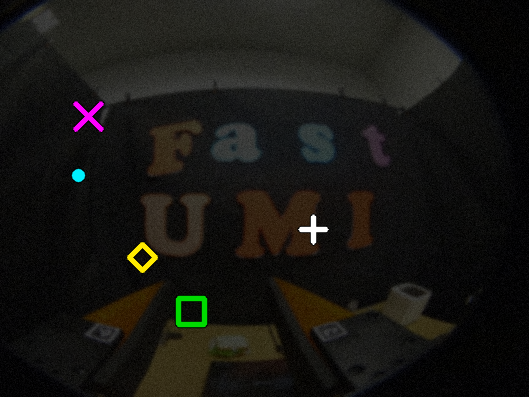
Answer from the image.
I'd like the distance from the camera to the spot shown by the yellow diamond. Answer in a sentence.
The spot shown by the yellow diamond is at a depth of 77.1 centimeters.
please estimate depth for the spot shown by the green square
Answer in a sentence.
Seen from the camera, the spot shown by the green square lies at a depth of 74.4 centimeters.
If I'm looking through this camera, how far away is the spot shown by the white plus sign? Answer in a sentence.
The camera depth at the spot shown by the white plus sign is 86.0 centimeters.
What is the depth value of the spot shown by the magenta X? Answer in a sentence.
Seen from the camera, the spot shown by the magenta X lies at a depth of 67.8 centimeters.
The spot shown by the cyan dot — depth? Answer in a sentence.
The camera sees the spot shown by the cyan dot at a depth of 63.6 centimeters.
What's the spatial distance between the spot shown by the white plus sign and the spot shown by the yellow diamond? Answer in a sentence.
The straight-line distance between the spot shown by the white plus sign and the spot shown by the yellow diamond is 81.4 centimeters.
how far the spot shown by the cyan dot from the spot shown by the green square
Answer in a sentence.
The actual distance between the spot shown by the cyan dot and the spot shown by the green square is close to 95.1 centimeters.
